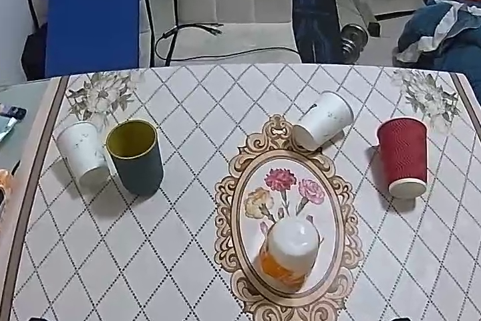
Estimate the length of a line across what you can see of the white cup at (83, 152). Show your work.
Real size ≈ 11.2 cm
Edges: (73, 124), (98, 191)
Apparent size = √((98 − 73)² + (191 − 124)²) = 72 px
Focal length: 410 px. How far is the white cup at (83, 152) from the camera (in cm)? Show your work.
Depth = focal length × real size / apparent size = 410 × 11.2 / 72 = 63.8 cm
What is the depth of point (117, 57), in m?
1.12
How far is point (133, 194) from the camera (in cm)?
61.5
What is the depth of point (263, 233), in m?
0.58
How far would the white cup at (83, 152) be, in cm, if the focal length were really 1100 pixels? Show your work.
Depth = focal length × real size / apparent size = 1100 × 11.2 / 72 = 171.1 cm
